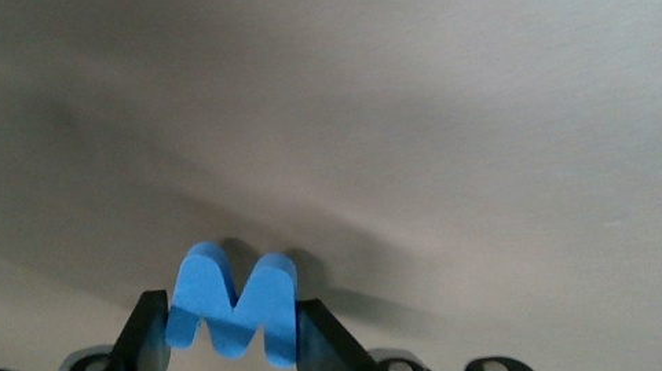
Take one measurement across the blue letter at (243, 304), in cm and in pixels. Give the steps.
Actual size ≈ 3.2 cm
Edge pixels: (175, 292), (294, 313)
Size in pixels = √((294 - 175)² + (313 - 292)²) = 121 px
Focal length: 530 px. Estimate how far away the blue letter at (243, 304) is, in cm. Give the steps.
Depth = focal length × actual size / size in pixels = 530 × 3.2 / 121 = 14.0 cm
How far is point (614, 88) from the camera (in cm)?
12.7
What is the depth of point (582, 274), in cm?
14.6
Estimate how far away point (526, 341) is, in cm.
15.6
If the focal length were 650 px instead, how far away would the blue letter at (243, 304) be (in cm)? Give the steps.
Depth = focal length × actual size / size in pixels = 650 × 3.2 / 121 = 17.2 cm
